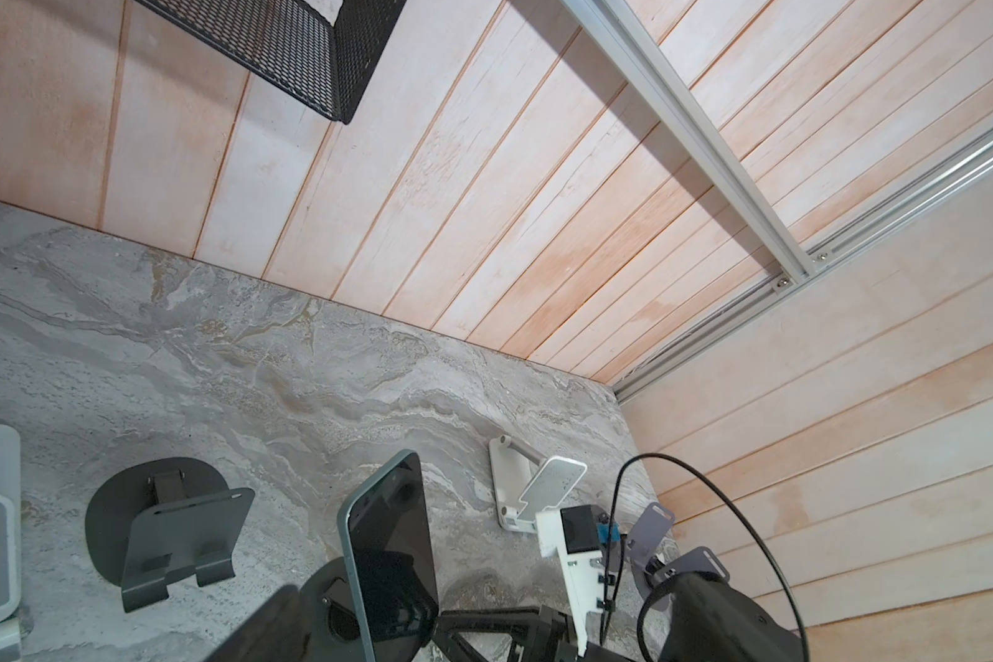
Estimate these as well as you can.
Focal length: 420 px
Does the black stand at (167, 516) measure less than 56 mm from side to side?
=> no
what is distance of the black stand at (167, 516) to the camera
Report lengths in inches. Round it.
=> 9 in
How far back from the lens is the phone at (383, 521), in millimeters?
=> 264 mm
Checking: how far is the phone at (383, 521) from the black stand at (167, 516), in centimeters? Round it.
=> 12 cm
